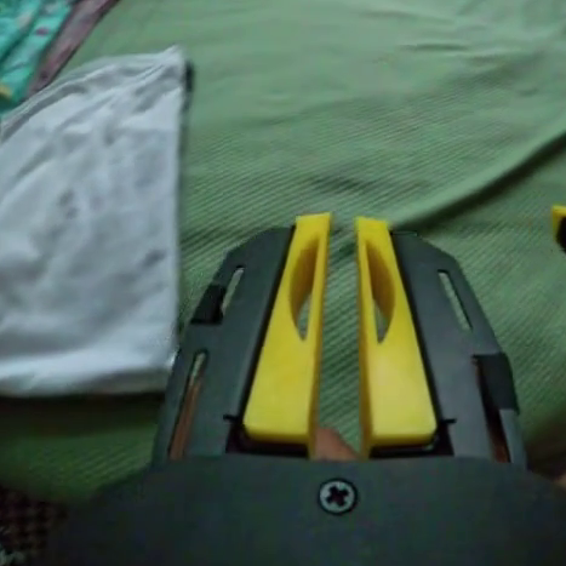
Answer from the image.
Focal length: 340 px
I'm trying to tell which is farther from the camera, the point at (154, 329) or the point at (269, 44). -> the point at (269, 44)
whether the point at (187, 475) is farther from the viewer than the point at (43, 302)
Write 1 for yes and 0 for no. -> 0
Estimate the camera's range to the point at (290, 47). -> 47 cm
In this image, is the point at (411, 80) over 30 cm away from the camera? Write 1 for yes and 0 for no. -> 1
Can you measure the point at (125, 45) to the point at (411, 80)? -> 55 cm
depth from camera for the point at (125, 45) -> 54 cm
